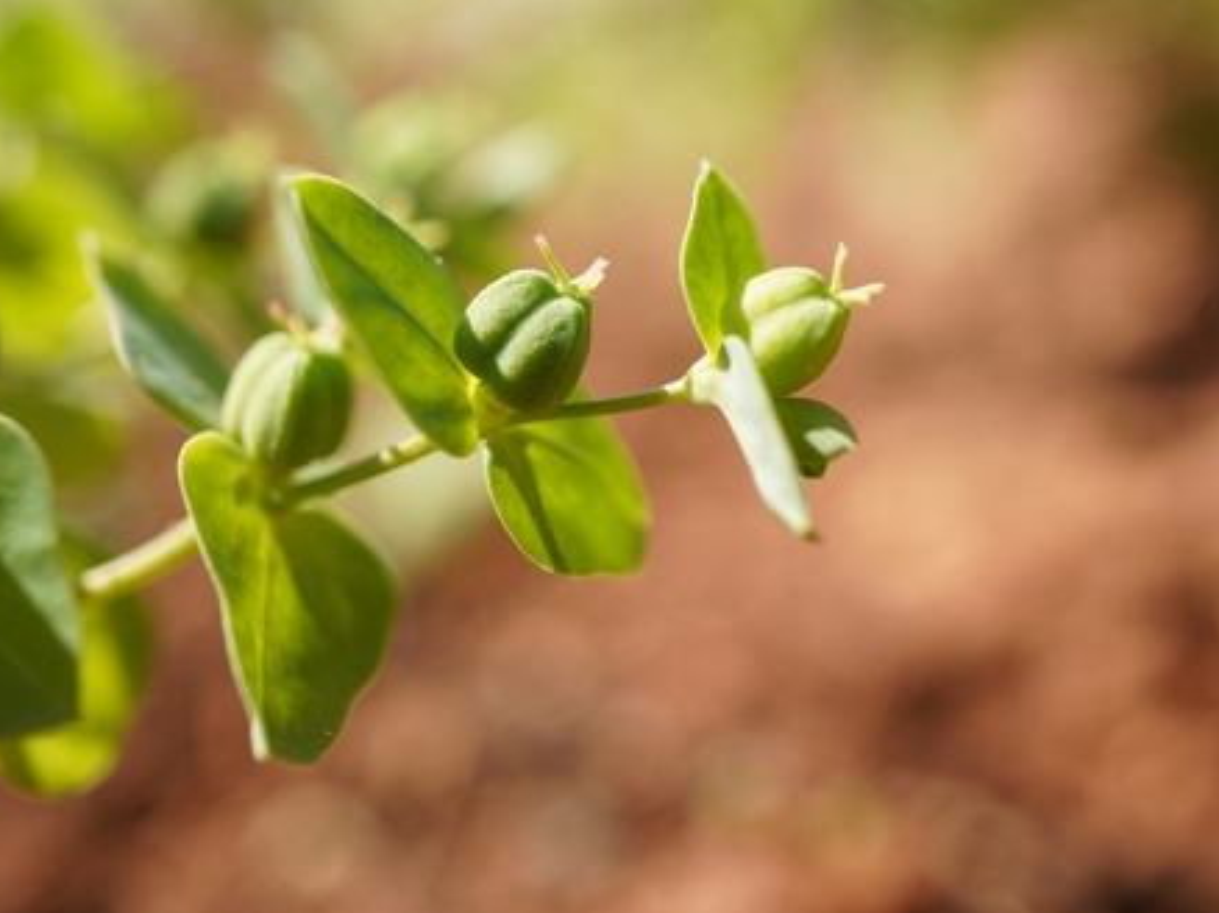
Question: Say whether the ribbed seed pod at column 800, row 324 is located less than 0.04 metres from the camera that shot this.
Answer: No

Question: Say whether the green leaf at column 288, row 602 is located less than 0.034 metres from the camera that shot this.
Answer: No

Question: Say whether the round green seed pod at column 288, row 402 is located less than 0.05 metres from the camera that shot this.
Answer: No

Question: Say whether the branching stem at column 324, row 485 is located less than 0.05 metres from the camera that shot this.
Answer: No

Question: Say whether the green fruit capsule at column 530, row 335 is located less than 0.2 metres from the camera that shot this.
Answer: Yes

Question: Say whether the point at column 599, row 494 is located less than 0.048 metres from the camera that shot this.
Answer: No

